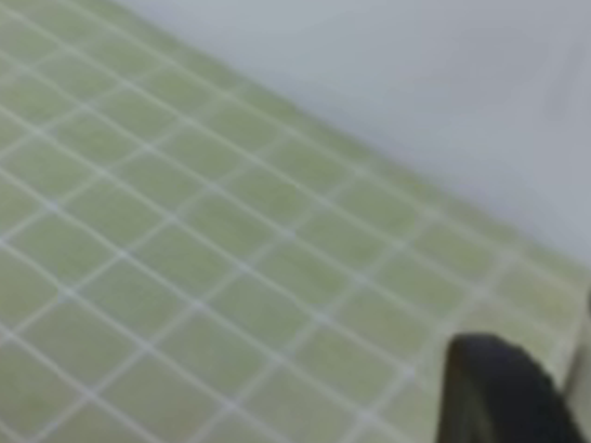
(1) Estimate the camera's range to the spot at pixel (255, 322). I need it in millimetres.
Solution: 547 mm
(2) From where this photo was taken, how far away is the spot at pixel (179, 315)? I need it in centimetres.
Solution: 53.6 cm
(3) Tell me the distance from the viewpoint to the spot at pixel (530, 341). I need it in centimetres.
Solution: 58.9 cm
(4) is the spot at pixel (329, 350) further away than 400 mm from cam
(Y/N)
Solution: Y
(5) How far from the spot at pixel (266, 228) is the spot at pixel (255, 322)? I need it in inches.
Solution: 2.9 in
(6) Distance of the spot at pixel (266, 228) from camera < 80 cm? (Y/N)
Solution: Y
